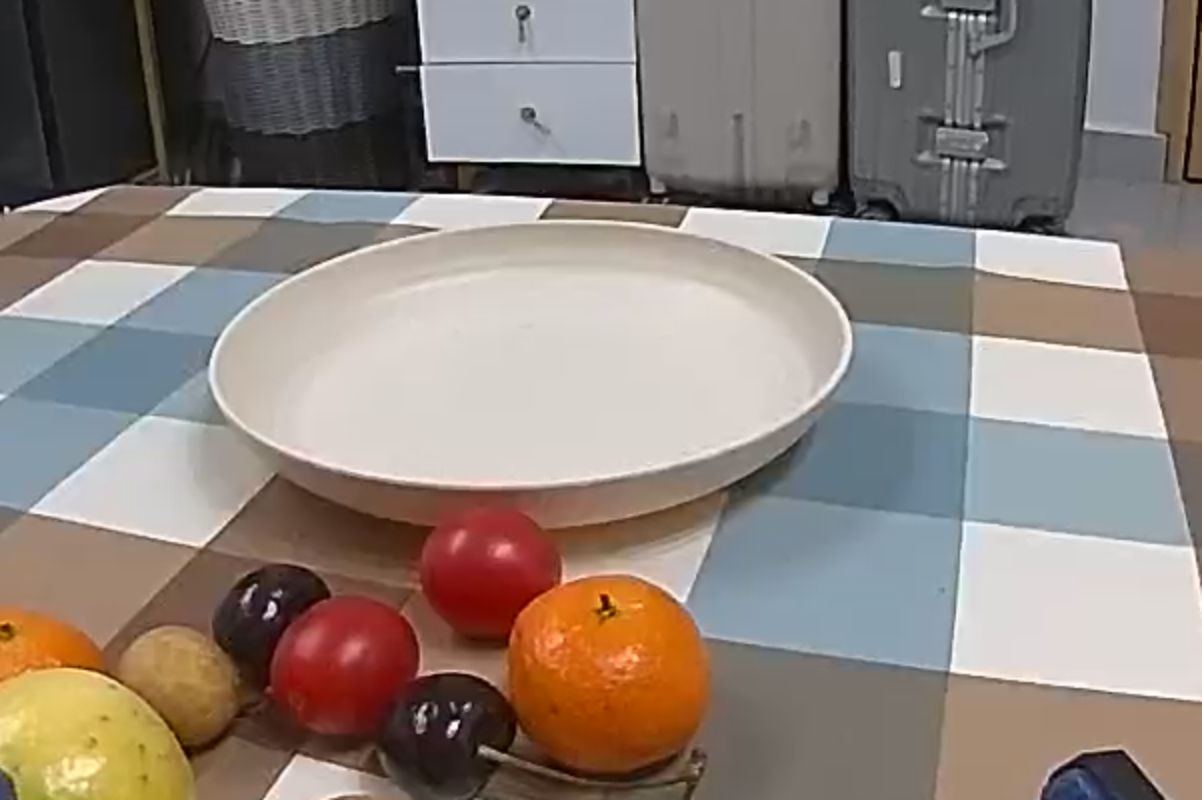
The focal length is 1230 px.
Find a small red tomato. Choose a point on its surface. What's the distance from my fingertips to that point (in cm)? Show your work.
Where the fingertips would meet: pixel (539, 763), depth ≈ 12.9 cm
Small red tomato: pixel (487, 559), depth ≈ 27.3 cm
Forward = object depth − fingertip depth = 27.3 − 12.9 = 14.4 cm
Right of the fingertips ≈ -1.1 cm
Down from the fingertips ≈ -0.7 cm
Total distance = √(forward² + right² + down²) = √(14.4² + (-1.1)² + (-0.7)²) = 14.5 cm
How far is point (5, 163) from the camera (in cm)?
213.0
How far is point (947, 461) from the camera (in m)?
0.343
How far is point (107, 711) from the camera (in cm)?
20.0
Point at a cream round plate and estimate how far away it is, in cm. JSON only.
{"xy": [565, 369], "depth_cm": 40.3}
